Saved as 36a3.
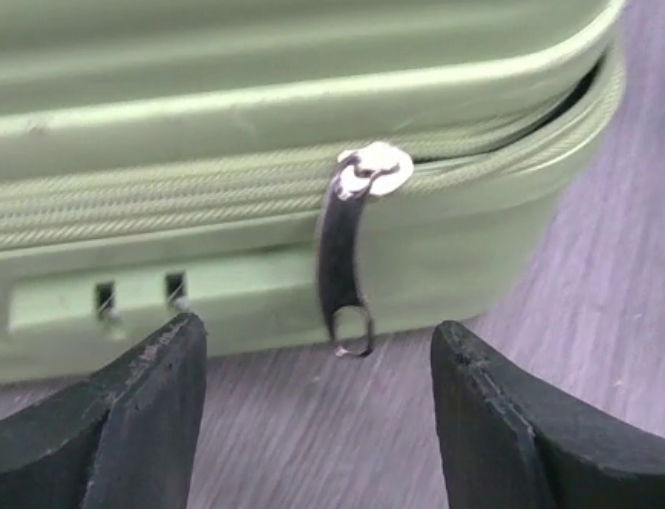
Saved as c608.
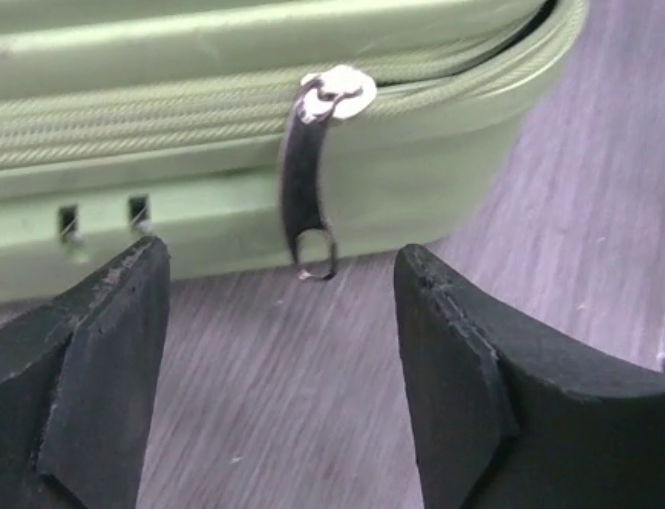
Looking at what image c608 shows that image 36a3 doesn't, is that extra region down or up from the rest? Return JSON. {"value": "down"}
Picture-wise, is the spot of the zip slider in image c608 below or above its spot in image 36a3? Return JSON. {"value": "above"}
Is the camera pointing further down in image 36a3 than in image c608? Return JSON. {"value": "no"}
